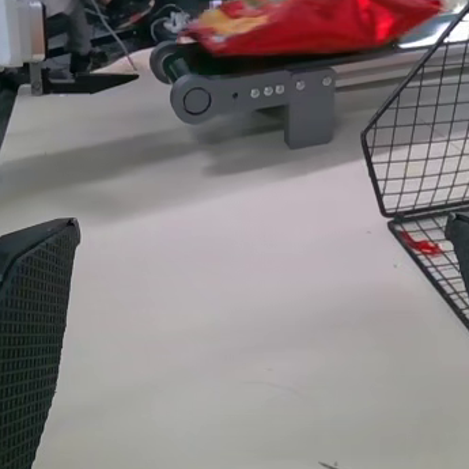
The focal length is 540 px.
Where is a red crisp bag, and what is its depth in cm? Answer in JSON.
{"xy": [282, 21], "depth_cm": 43.1}
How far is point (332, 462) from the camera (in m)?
0.226
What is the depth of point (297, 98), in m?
0.448
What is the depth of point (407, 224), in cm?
36.6
